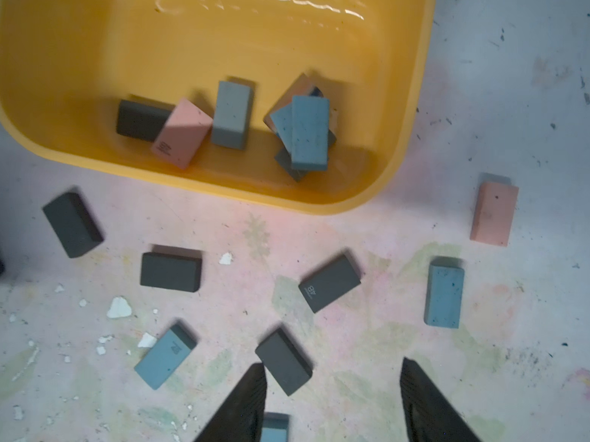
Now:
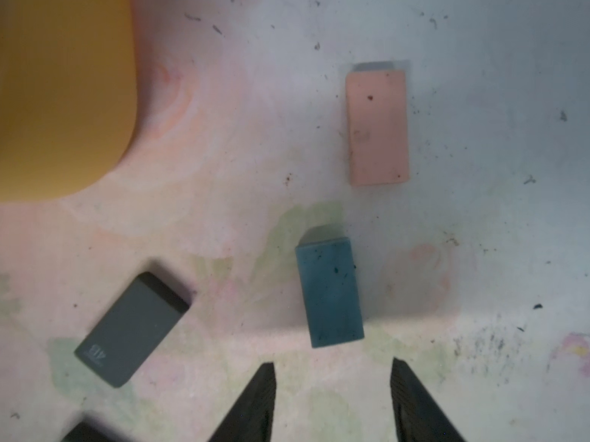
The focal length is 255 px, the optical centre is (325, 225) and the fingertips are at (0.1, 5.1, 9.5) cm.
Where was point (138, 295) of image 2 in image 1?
[342, 265]
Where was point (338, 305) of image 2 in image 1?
[448, 304]
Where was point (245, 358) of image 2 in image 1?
[381, 320]
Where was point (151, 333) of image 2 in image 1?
[342, 288]
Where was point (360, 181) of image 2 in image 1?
[478, 239]
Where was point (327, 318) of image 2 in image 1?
[440, 310]
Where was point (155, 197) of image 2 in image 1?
[360, 215]
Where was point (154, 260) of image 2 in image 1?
[347, 248]
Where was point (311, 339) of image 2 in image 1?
[424, 320]
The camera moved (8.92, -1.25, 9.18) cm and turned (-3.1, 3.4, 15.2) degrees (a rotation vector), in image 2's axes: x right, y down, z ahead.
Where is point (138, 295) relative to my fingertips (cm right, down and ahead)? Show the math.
Same point in image 1: (342, 265)
Lens distortion: small
Corrected for the turn = (342, 265) rotated by (3.1, -3.4, -15.2) degrees = (335, 247)
Disparity in x = 335 - 138 = 197 px
Pixels from centre = 335 - 325 = 10 px
Depth = (focal length * move right - pixels from centre * move ahead) / disparity = (255 * 8.92 - 10 * 9.18) / 197 = (2274.6 - 91.8) / 197 = 2182.8 / 197 = 11.1 cm
Right of the camera ~ -8.2 cm
Down from the camera ~ 2.8 cm
From the fingertips = (right, down, depth) - fingertips = (-8.2, 2.8, 11.1) - (0.1, 5.1, 9.5) = (-8.3, -2.3, 1.6) cm
Between the fingers? no
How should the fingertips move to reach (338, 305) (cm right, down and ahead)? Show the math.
Same point in image 1: (448, 304)
Lens distortion: small
Corrected for the turn = (448, 304) rotated by (3.1, -3.4, -15.2) degrees = (443, 256)
Disparity in x = 443 - 338 = 105 px
Pixels from centre = 443 - 325 = 118 px
Depth = (focal length * move right - pixels from centre * move ahead) / disparity = (255 * 8.92 - 118 * 9.18) / 105 = (2274.6 - 1083.24) / 105 = 1191.36 / 105 = 11.3 cm
Right of the camera ~ 0.6 cm
Down from the camera ~ 3.3 cm
From the fingertips = (right, down, depth) - fingertips = (0.6, 3.3, 11.3) - (0.1, 5.1, 9.5) = (0.5, -1.8, 1.8) cm
Between the fingers? no
